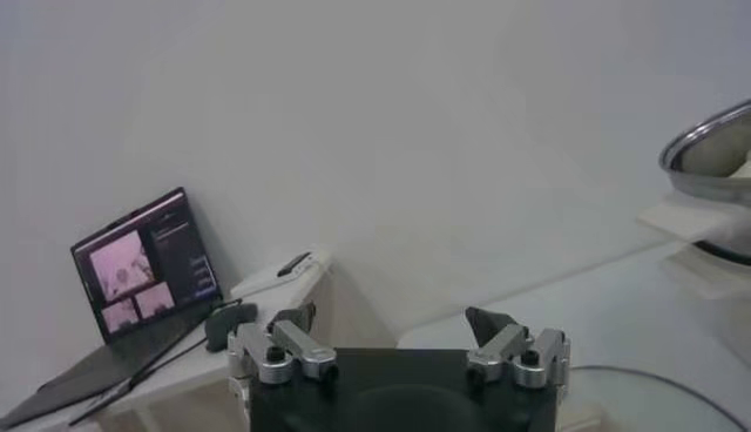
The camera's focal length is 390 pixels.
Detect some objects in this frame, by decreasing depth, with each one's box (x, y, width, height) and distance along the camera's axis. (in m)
1. black laptop: [0, 188, 222, 240], 0.844 m
2. white power strip: [230, 252, 88, 47], 0.736 m
3. metal pot: [659, 100, 92, 165], 0.400 m

